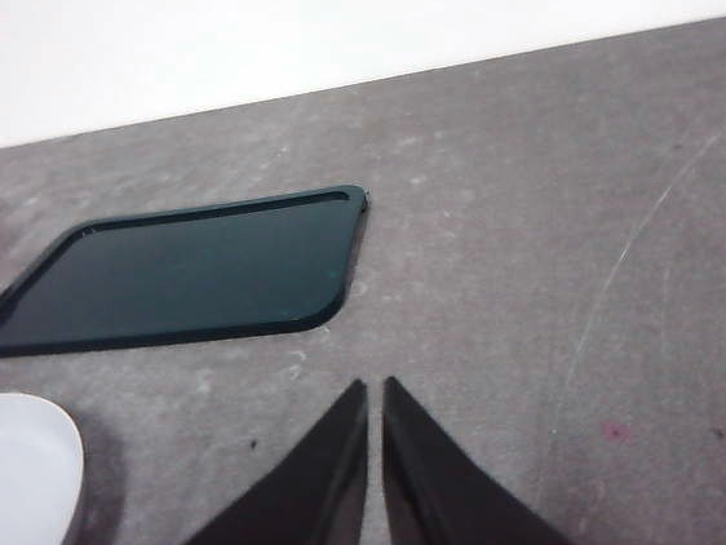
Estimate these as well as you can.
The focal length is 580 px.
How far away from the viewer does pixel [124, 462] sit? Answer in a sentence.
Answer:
The distance between the lens and pixel [124, 462] is 28.5 cm.
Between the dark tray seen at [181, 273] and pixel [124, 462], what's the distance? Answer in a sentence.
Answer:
The estimated distance from pixel [124, 462] to the dark tray seen at [181, 273] is 15.9 cm.
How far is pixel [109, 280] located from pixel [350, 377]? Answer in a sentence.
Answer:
The 3D distance between pixel [109, 280] and pixel [350, 377] comes to 22.6 cm.
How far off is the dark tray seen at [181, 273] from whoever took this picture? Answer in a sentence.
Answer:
The dark tray seen at [181, 273] appears at a camera distance of 41.4 cm.
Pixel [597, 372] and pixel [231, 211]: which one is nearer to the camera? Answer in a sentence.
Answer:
Between pixel [597, 372] and pixel [231, 211], the one that comes first in depth is pixel [597, 372].
